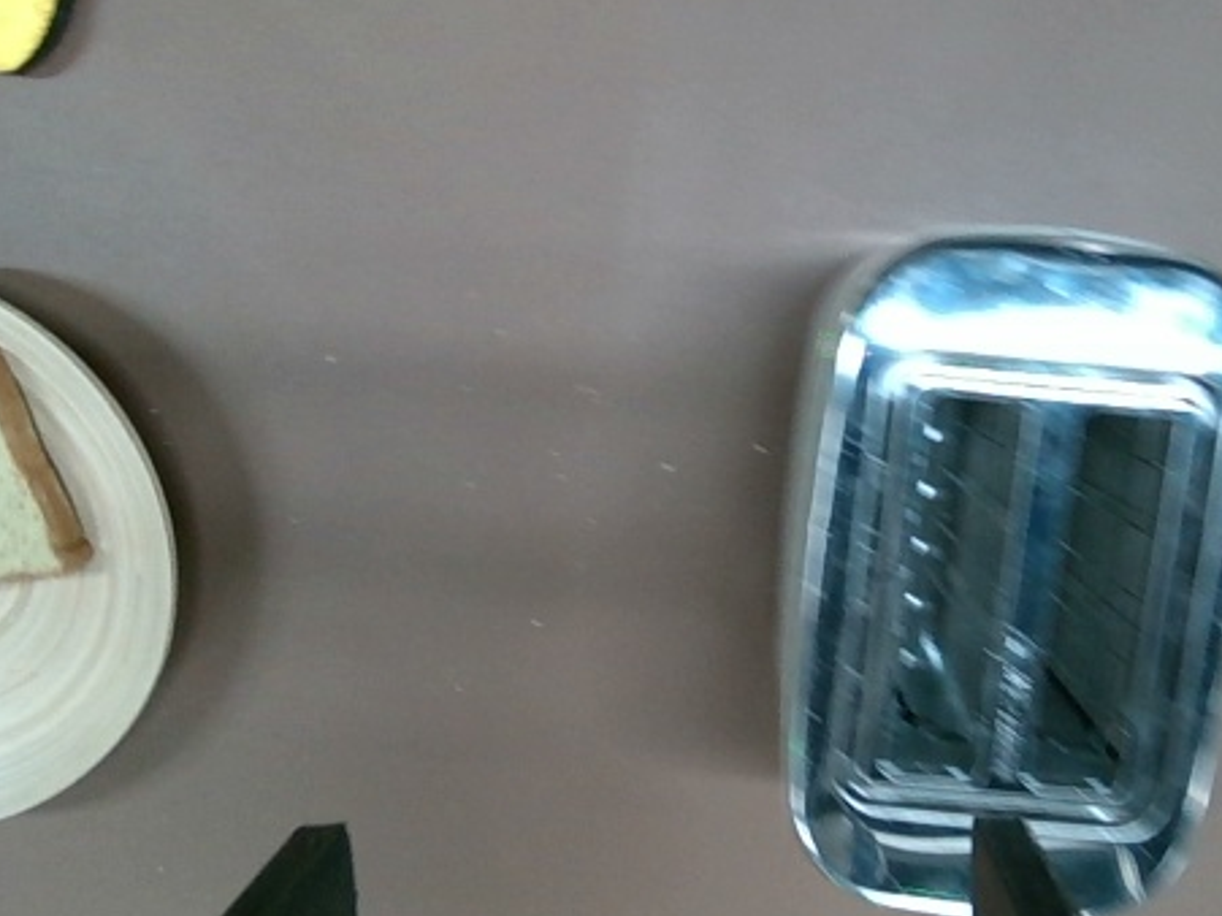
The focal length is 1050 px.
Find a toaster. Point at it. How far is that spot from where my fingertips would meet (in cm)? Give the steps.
Where the fingertips would meet: pixel (663, 838), depth ≈ 16.4 cm
Toaster: pixel (1030, 575), depth ≈ 36.9 cm
Ahead = object depth - fingertip depth = 36.9 - 16.4 = 20.5 cm
Right of the fingertips ≈ 11.6 cm
Down from the fingertips ≈ -1.8 cm
Total distance = sqrt(ahead^2 + right^2 + down^2) = sqrt(20.5^2 + 11.6^2 + (-1.8)^2) = 23.6 cm
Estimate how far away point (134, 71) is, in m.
0.514
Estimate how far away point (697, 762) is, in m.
0.564
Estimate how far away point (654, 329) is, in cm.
52.9
